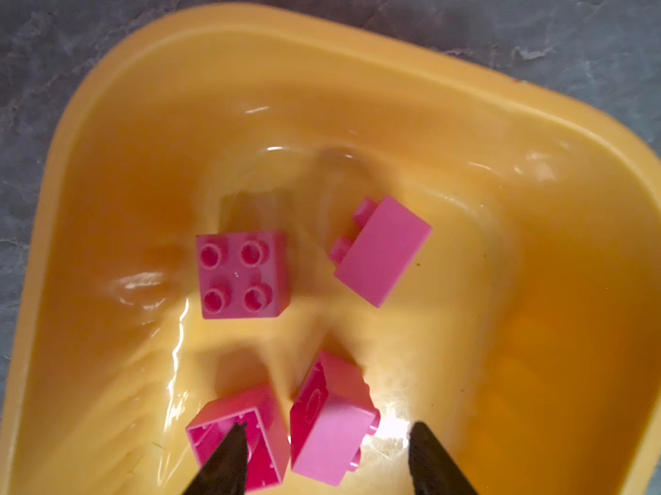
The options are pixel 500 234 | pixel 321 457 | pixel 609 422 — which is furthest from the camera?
pixel 500 234

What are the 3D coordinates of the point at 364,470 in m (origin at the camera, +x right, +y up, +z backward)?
(0.016, -0.098, -0.146)

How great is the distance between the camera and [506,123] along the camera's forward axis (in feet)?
0.261

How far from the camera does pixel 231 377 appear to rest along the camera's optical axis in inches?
5.79

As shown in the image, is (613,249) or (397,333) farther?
(397,333)

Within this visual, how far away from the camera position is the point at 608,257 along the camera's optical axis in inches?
3.56

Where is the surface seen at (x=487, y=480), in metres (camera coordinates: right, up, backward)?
(0.060, -0.084, -0.120)

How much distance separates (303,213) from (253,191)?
0.076 ft

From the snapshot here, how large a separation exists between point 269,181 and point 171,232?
4.4 centimetres

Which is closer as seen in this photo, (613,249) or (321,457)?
(613,249)

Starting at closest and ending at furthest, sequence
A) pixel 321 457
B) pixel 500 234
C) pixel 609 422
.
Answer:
pixel 609 422 → pixel 321 457 → pixel 500 234

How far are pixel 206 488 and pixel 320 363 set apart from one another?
0.217 ft

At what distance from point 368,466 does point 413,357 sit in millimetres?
54

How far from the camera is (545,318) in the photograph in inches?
4.54

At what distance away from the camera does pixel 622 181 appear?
7.6 centimetres

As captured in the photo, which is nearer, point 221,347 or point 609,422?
point 609,422

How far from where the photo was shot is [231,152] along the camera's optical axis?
0.430 feet

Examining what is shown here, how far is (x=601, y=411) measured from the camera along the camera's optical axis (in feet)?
0.286

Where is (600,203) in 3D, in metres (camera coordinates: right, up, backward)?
(0.071, 0.011, -0.085)

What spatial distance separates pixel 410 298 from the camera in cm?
13.9

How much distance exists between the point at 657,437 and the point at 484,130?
0.268 ft

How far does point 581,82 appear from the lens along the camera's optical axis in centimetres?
13.3

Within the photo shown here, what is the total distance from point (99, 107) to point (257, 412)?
10.8cm
